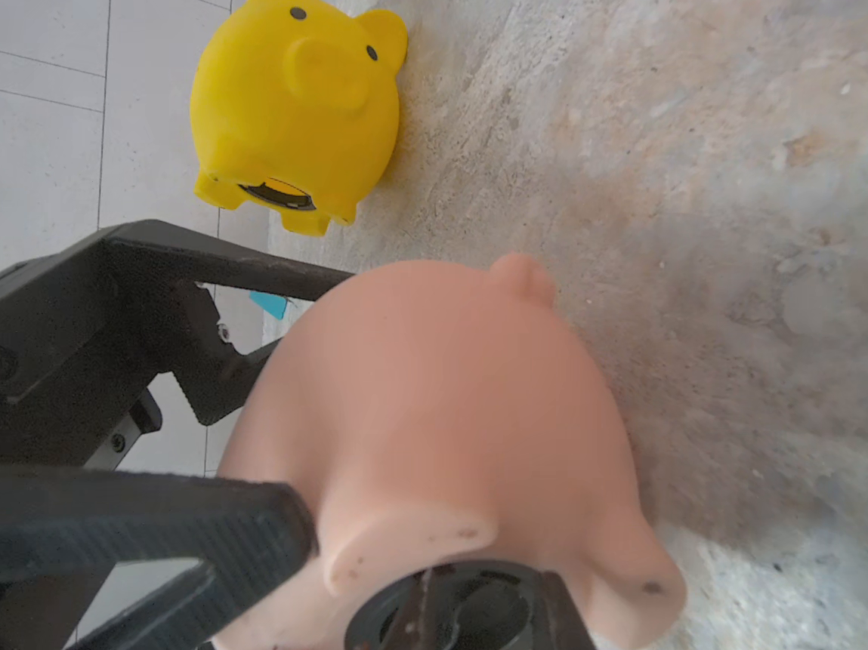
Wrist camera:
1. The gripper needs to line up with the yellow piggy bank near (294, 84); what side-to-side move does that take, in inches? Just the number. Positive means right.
-3.5
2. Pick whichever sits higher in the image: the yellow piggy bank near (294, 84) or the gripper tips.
The yellow piggy bank near (294, 84).
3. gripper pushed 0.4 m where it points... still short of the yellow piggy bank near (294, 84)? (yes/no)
No.
